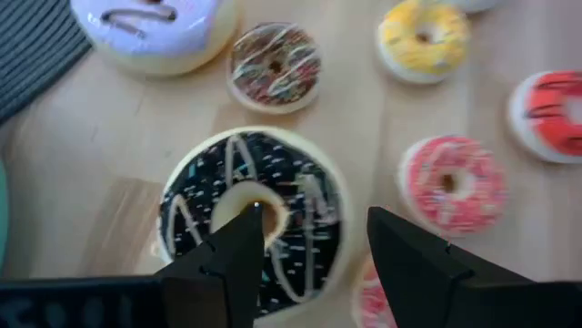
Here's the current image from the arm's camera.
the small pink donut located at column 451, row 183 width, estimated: 4.8 centimetres
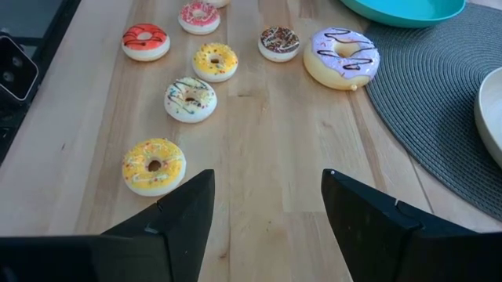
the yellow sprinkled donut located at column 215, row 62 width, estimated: 4.6 centimetres
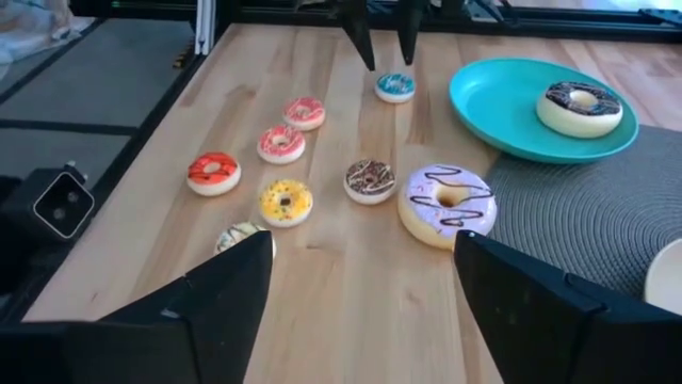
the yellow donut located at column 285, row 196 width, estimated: 4.5 centimetres
